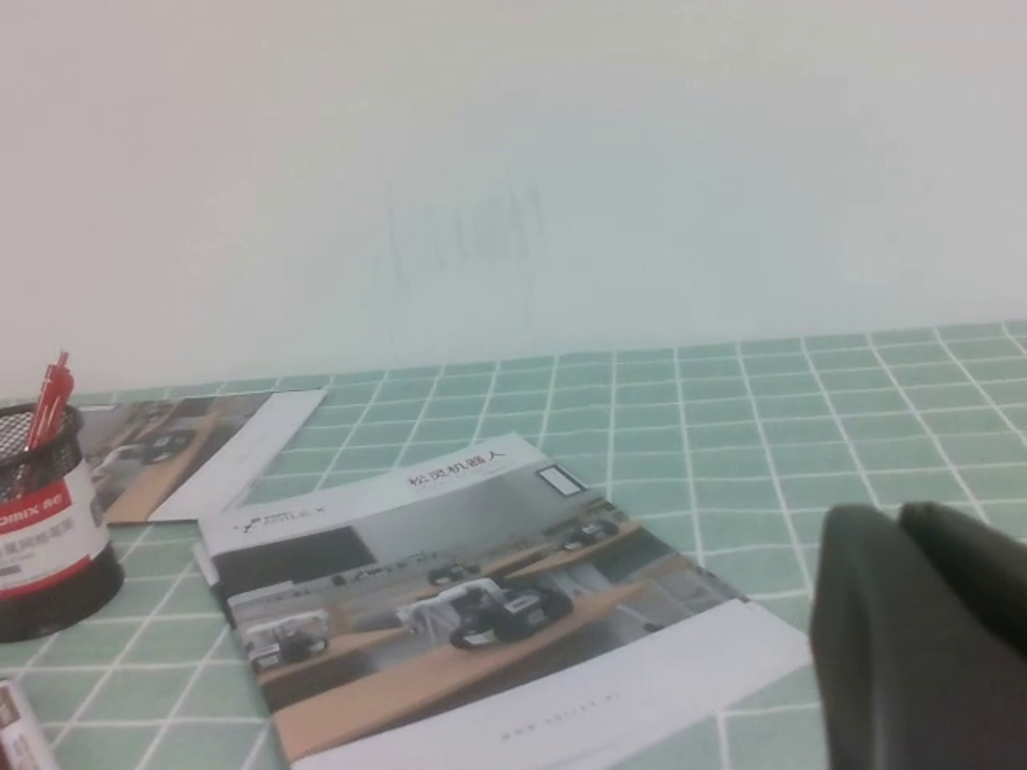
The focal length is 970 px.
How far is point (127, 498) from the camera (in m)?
0.657
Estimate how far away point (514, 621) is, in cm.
46.1
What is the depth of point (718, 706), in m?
0.394
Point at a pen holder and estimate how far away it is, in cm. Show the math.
Location: (40, 538)
Endpoints: (61, 417), (61, 628)
Span in the image = 628 - 417 = 211 px
Actual span ≈ 11.2 cm
Depth = focal length × actual span / span in the image = 970 × 11.2 / 211 = 51.5 cm
